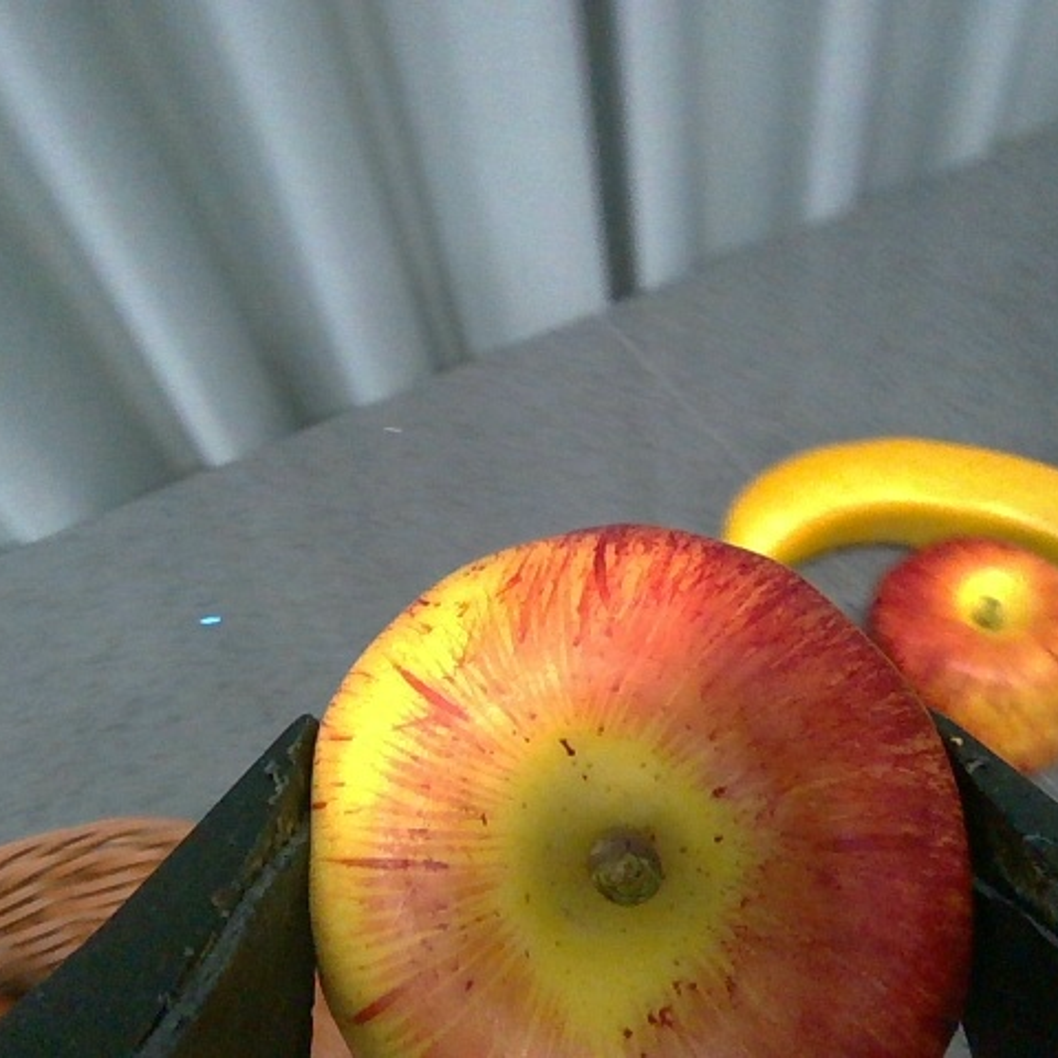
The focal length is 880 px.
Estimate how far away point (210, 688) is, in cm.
36.6
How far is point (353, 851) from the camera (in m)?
0.078
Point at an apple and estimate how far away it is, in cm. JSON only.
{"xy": [635, 810], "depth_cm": 7.9}
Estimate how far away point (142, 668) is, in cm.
37.9
